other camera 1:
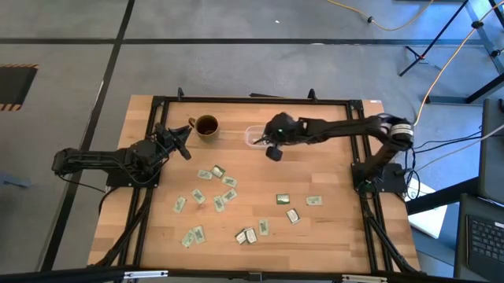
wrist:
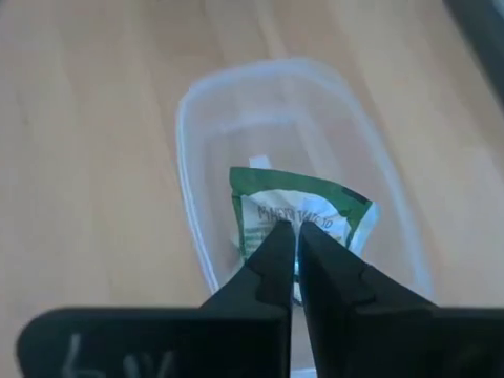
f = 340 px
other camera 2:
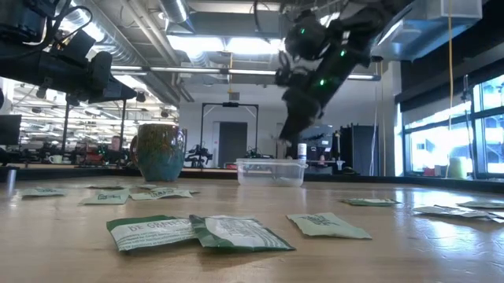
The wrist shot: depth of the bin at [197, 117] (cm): 20.8
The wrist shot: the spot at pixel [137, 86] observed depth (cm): 21.0
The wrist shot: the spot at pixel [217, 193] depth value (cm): 19.3
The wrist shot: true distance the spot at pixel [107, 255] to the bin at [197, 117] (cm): 9.4
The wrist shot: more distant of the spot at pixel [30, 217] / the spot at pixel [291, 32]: spot at pixel [291, 32]
